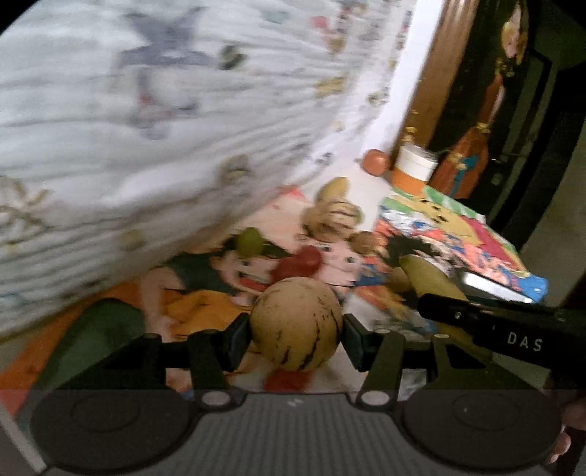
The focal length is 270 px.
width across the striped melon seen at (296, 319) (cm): 4.8
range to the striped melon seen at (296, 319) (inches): 5.1
